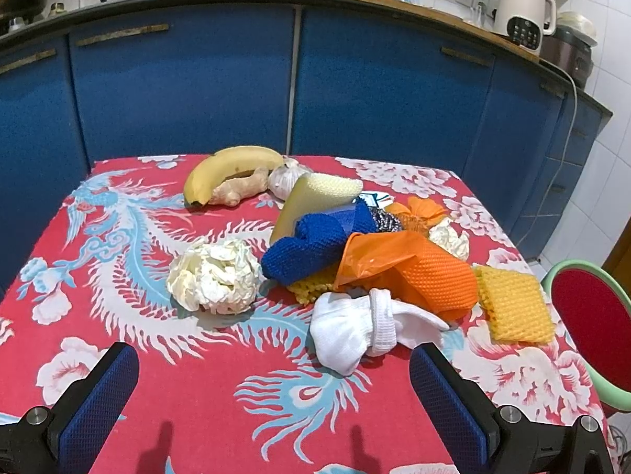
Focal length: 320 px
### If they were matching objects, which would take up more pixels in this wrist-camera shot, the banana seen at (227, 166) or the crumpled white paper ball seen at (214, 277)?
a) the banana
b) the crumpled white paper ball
b)

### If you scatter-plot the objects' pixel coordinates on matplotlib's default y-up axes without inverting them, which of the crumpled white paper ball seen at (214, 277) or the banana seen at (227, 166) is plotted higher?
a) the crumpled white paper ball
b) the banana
a)

